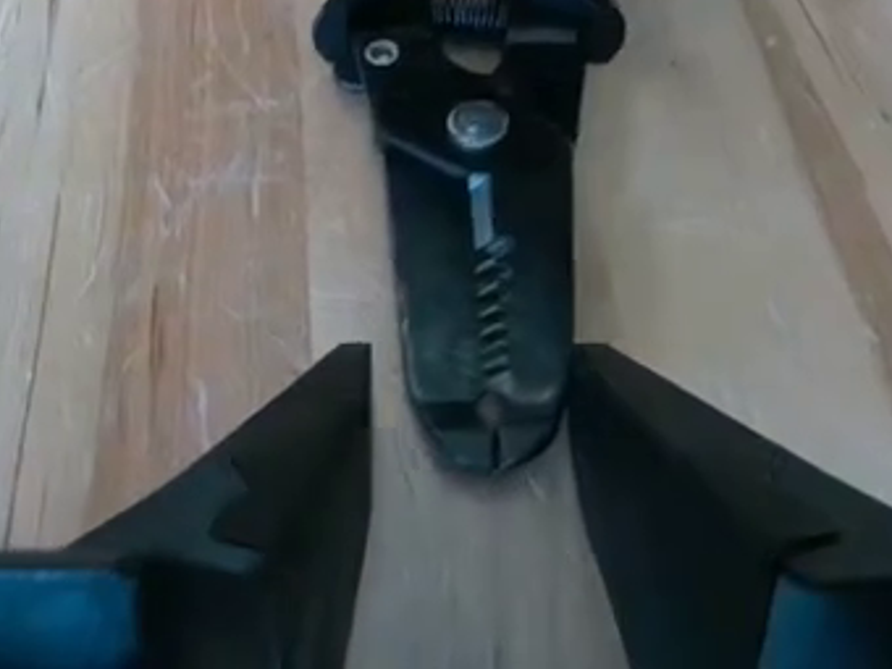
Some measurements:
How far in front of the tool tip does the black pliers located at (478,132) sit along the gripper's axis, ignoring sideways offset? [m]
~0.028 m
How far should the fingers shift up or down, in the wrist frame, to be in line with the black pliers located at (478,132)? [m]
0.026 m up
